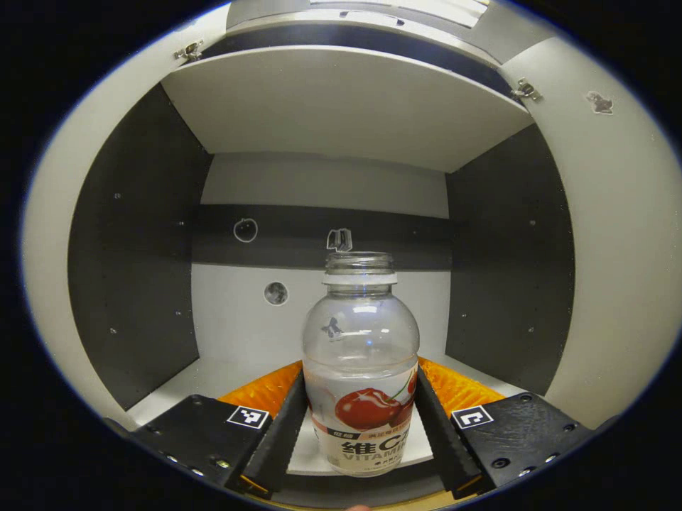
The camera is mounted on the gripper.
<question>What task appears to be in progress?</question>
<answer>Handling a plastic bottle with a gripper.</answer>
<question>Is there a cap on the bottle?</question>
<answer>No, the bottle has no cap.</answer>
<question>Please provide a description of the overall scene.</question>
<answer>A clear plastic bottle without a cap, bearing a label with red cherries, is positioned between the two jaws of a gripper. Behind it is the interior of a cabinet-like enclosure with dark side panels and a light back wall crossed by a dark horizontal band. The image is seen through a wide-angle lens with dark, rounded borders.</answer>
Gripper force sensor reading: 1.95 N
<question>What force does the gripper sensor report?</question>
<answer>1.95 N</answer>
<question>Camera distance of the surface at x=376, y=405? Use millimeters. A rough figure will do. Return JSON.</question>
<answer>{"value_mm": 81}</answer>
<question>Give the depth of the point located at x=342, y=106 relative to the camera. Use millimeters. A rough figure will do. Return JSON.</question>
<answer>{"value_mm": 237}</answer>
